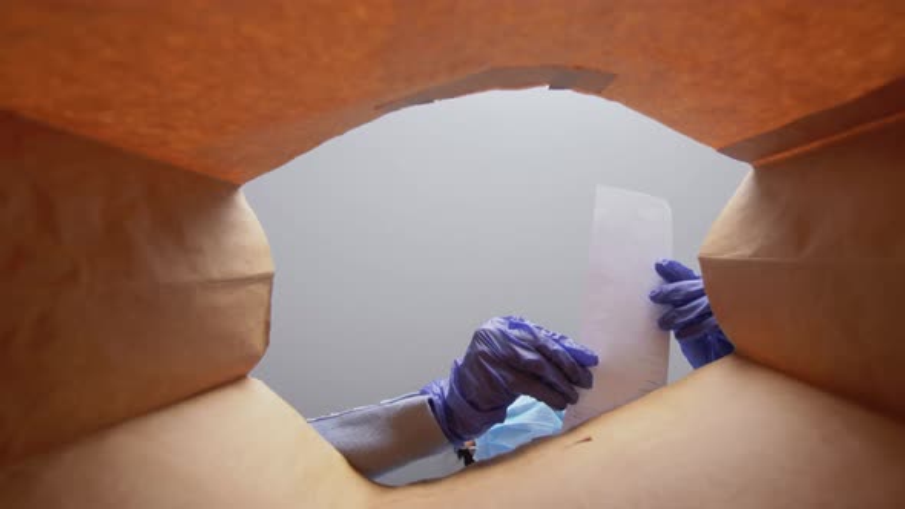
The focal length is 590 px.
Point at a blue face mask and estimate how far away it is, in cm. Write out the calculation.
Location: (519, 428)
Edge pixels: (474, 453), (560, 411)
Span in pixels = sqrt((560 - 474)^2 + (453 - 411)^2) = 96 px
Actual span: about 11.0 cm
Depth = focal length * actual span / span in pixels = 590 * 11.0 / 96 = 67.6 cm
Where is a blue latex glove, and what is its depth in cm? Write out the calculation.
Location: (508, 376)
Edge pixels: (431, 407), (585, 347)
Span in pixels = sqrt((585 - 431)^2 + (407 - 347)^2) = 165 px
Actual span: about 14.8 cm
Depth = focal length * actual span / span in pixels = 590 * 14.8 / 165 = 52.9 cm
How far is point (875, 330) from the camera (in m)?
0.286
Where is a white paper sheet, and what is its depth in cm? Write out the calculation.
Location: (625, 302)
Edge pixels: (609, 410), (631, 192)
Span in pixels = sqrt((631 - 609)^2 + (410 - 192)^2) = 219 px
Actual span: about 18.6 cm
Depth = focal length * actual span / span in pixels = 590 * 18.6 / 219 = 50.1 cm
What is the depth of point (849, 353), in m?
0.301
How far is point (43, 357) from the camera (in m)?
0.268
